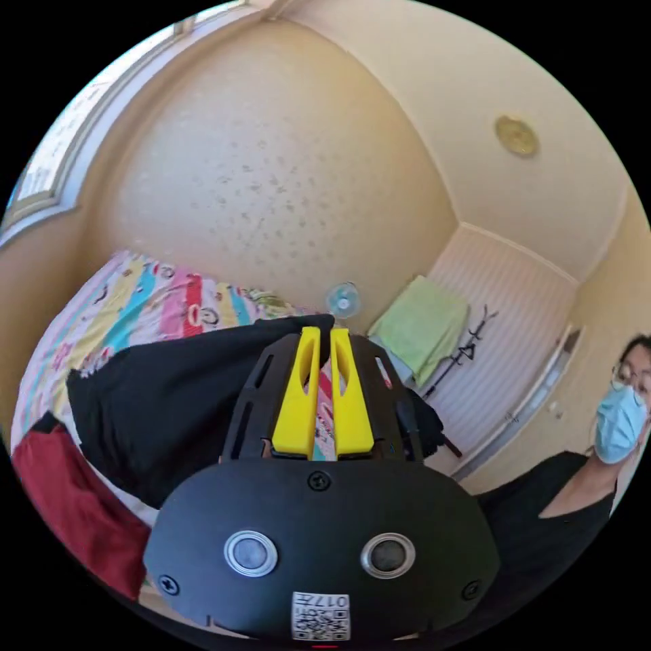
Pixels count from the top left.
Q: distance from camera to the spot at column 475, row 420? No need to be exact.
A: 2.02 metres.
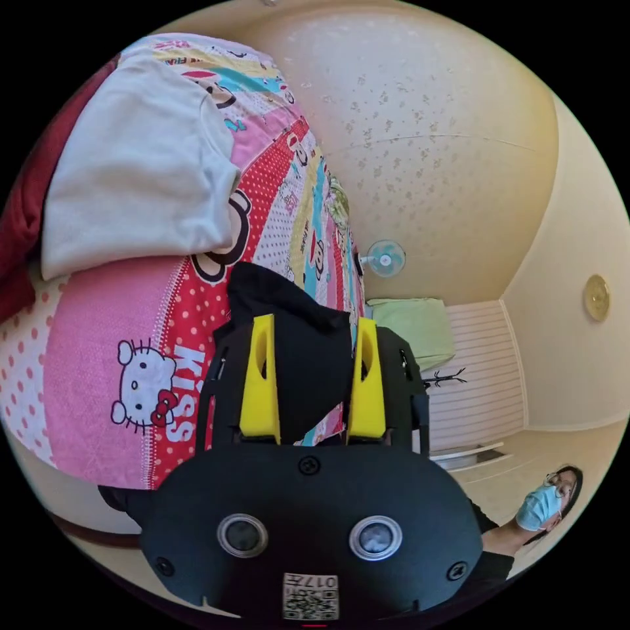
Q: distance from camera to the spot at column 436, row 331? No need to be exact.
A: 2.48 metres.
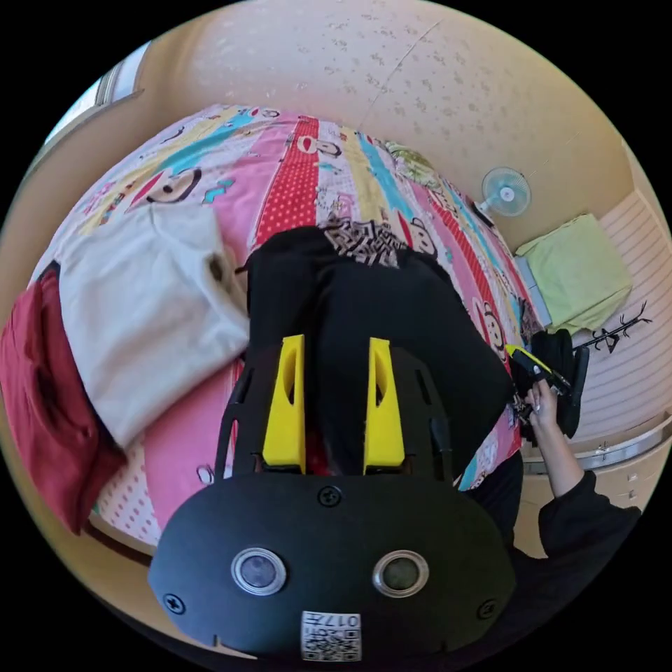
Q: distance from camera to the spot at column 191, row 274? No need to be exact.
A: 0.19 metres.
